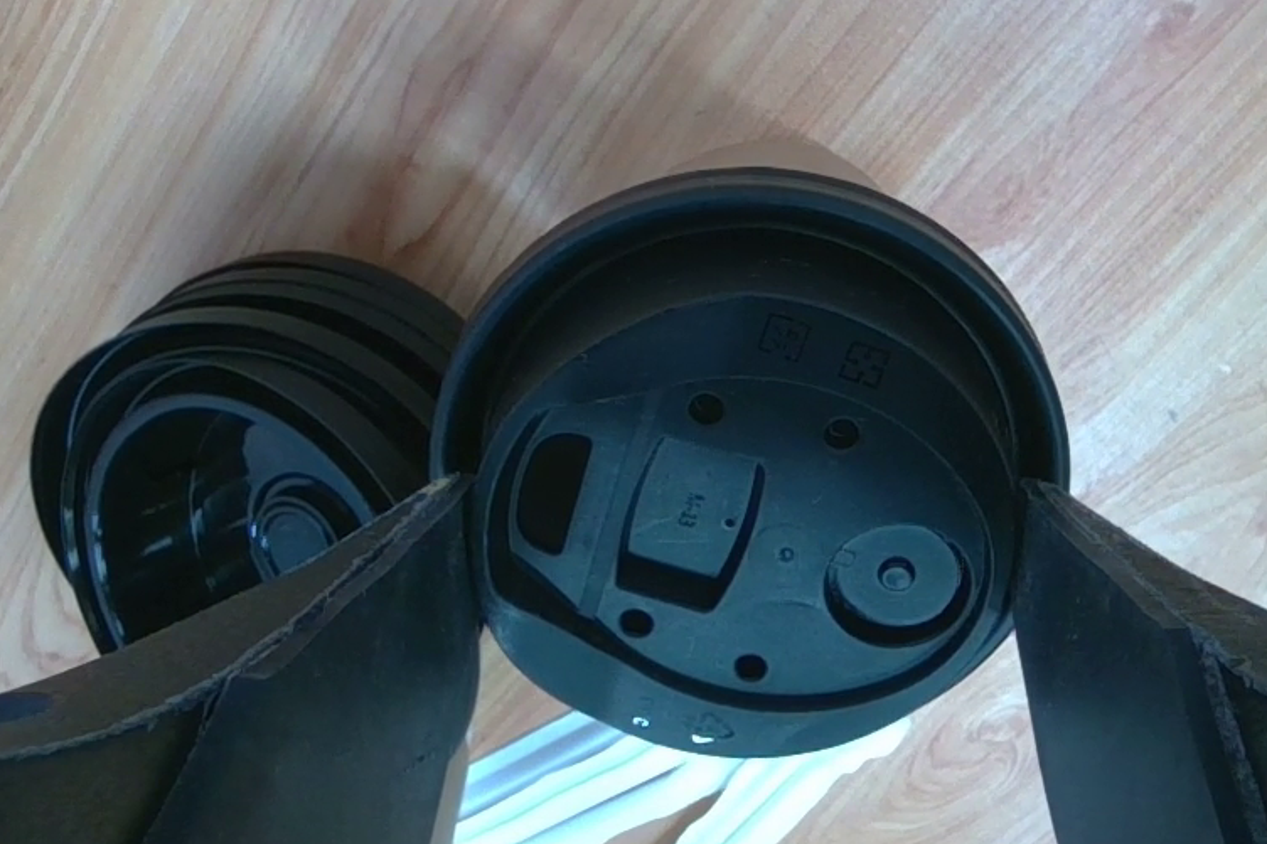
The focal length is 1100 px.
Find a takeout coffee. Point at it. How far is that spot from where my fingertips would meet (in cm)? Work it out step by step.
Where the fingertips would meet: at (747, 507), depth: about 14.9 cm
Takeout coffee: at (748, 486), depth: about 14.0 cm
Ahead = object depth - fingertip depth = 14.0 - 14.9 = -0.9 cm
Right of the fingertips: about 0.0 cm
Down from the fingertips: about -0.4 cm
Distance = sqrt(ahead^2 + right^2 + down^2) = sqrt((-0.9)^2 + 0.0^2 + (-0.4)^2) = 1.0 cm
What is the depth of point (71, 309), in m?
0.246
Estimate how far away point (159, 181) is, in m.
0.233
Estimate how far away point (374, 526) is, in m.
0.121
